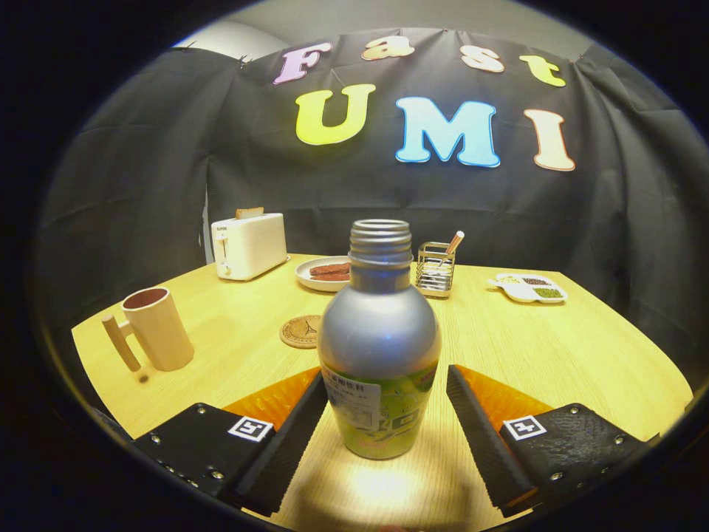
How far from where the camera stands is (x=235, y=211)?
3.219ft

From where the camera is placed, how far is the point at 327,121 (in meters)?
0.740

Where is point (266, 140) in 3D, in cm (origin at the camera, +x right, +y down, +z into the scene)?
(-38.9, -60.0, 84.4)

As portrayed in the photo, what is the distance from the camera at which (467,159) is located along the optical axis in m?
0.623

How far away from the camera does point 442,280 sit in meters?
0.463

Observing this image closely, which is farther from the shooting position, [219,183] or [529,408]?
[219,183]

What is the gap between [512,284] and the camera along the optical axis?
448 mm

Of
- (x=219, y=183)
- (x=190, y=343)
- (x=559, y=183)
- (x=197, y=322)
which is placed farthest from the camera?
(x=219, y=183)

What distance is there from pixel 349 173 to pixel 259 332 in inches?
25.13

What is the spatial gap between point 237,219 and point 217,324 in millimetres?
347

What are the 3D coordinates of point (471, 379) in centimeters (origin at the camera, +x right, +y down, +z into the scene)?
(6.6, 7.6, 11.4)

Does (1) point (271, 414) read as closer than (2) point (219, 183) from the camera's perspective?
Yes

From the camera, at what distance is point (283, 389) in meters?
0.113

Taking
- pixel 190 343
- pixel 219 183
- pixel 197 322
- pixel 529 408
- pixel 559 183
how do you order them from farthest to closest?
pixel 219 183 → pixel 559 183 → pixel 197 322 → pixel 190 343 → pixel 529 408

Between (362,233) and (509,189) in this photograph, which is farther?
(509,189)

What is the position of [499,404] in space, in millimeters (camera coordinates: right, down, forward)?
(67, 77, 82)

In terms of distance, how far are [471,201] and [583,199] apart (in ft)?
1.391

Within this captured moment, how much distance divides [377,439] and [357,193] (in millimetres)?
770

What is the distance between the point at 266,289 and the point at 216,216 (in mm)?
787

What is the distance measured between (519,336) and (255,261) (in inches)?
24.16

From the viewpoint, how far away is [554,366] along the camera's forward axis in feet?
0.707

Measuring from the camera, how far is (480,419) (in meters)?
0.073

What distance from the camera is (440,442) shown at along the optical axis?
0.150 m
